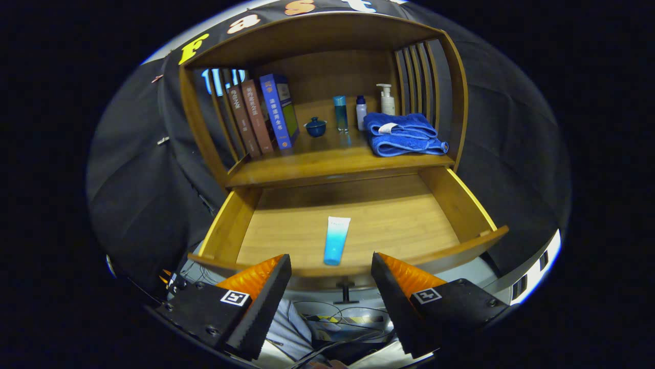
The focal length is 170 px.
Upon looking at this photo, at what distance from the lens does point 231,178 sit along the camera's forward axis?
0.381 m

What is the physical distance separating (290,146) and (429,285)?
0.516m

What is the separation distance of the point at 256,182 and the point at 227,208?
0.311 ft

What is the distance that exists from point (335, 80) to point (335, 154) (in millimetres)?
369

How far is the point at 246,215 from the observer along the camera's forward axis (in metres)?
0.382

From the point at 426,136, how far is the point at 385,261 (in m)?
0.355

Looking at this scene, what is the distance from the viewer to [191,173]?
3.540ft

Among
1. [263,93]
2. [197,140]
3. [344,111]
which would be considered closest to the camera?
[197,140]

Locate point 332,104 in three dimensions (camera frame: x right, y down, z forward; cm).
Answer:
(0.2, -37.6, 55.6)

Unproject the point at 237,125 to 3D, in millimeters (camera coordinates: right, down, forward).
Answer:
(-296, -237, 428)

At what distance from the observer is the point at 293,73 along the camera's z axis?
46.5 cm

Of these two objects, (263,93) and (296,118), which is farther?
(296,118)

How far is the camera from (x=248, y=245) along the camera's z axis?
1.075ft

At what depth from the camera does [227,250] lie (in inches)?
10.84

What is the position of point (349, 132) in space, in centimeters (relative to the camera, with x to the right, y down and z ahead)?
(6.2, -23.2, 54.5)

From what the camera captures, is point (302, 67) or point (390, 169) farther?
point (302, 67)

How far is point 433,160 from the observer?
324 mm

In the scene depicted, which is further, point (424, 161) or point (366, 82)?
point (366, 82)

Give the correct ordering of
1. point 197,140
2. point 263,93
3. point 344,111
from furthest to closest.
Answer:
point 344,111, point 263,93, point 197,140

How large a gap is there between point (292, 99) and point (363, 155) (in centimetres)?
40.5

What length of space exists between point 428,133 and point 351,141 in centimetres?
22.3

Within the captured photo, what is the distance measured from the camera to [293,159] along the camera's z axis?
42.1 cm

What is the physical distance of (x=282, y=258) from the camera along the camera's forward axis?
136 mm
